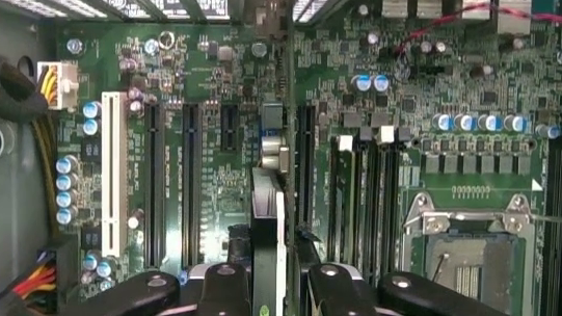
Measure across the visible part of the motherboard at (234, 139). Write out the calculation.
True size ≈ 27.4 cm
Endpoints: (59, 129), (547, 158)
Apparent size = √((547 − 59)² + (158 − 129)²) = 489 px
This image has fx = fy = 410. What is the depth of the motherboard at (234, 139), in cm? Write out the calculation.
Depth = focal length × true size / apparent size = 410 × 27.4 / 489 = 23.0 cm
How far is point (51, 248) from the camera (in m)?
0.21
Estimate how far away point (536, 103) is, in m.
0.23
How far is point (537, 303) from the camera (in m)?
0.23
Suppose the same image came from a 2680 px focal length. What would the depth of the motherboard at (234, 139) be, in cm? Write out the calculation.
Depth = focal length × true size / apparent size = 2680 × 27.4 / 489 = 150.2 cm
